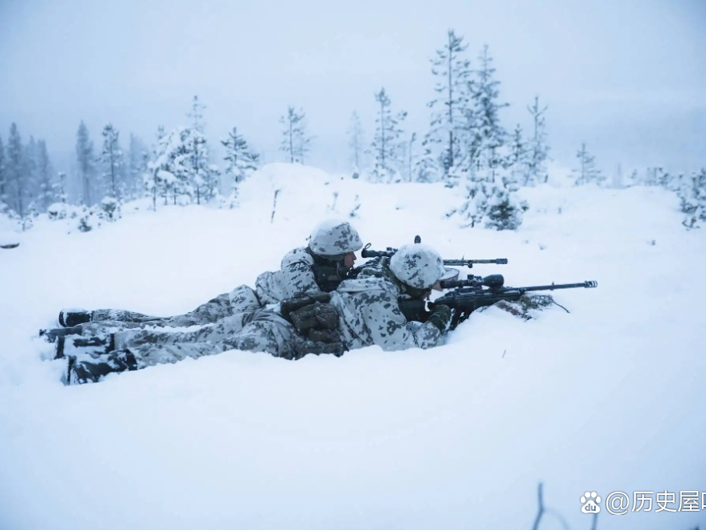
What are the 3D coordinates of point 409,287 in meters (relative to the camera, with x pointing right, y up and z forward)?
(0.61, -0.24, 4.64)

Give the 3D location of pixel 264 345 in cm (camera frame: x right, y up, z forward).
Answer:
(-79, -72, 385)

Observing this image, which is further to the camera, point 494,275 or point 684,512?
point 494,275

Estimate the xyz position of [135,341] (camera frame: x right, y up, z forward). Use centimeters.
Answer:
(-195, -68, 387)

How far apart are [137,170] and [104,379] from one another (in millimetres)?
55963

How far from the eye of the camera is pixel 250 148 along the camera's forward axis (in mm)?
34493

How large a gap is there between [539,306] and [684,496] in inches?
126

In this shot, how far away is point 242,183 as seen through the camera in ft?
90.7

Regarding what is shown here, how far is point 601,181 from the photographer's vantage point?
4115 centimetres

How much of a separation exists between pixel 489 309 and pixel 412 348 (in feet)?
4.41

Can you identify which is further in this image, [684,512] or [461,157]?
[461,157]

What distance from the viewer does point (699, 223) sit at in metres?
11.4

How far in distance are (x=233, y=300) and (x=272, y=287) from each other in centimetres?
54

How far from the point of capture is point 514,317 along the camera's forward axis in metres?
4.79

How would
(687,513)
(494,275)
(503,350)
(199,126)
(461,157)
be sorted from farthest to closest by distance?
(199,126) > (461,157) > (494,275) > (503,350) > (687,513)

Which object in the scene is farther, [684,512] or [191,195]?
[191,195]

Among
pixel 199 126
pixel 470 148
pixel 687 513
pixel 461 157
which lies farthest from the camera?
pixel 199 126

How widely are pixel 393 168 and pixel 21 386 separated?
1281 inches

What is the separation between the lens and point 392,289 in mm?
4373

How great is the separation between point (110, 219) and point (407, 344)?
14315mm

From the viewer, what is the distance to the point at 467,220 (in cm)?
1247

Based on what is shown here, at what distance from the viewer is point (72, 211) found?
57.3ft

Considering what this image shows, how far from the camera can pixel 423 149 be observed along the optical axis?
3175 centimetres
